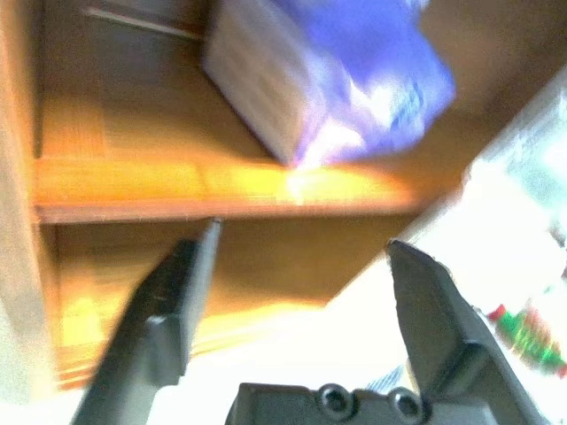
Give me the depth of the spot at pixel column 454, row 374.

Roughly 7.7 cm

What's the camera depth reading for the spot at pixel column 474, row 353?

Roughly 7.3 cm

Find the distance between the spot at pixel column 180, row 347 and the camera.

Roughly 7.6 cm

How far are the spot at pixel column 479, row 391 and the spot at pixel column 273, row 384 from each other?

Roughly 4.6 cm

